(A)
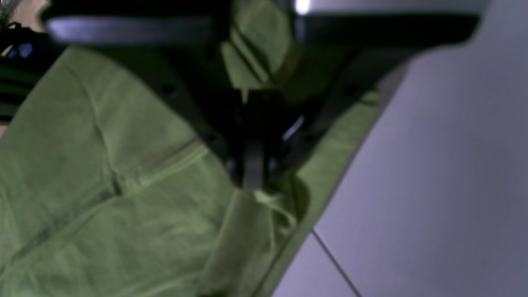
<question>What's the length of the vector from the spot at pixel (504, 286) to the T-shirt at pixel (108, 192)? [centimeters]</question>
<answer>about 21.8 centimetres</answer>
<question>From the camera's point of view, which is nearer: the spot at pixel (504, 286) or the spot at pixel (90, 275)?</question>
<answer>the spot at pixel (504, 286)</answer>
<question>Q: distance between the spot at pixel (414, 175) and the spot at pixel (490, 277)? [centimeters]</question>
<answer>about 4.9 centimetres</answer>
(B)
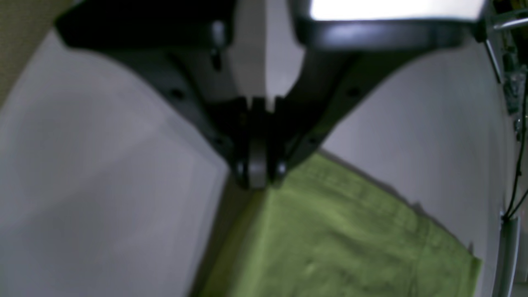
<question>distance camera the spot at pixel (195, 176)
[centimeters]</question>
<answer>about 10.0 centimetres</answer>
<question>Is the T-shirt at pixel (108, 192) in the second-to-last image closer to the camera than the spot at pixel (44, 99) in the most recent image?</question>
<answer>no</answer>
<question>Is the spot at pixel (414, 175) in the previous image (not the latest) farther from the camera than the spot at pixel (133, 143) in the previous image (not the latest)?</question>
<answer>no</answer>
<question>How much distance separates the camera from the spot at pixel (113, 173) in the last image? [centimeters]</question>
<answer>about 8.4 centimetres</answer>
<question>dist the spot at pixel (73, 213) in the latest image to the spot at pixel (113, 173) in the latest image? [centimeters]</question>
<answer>about 1.7 centimetres</answer>
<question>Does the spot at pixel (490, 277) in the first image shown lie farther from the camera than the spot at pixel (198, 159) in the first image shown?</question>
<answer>no</answer>
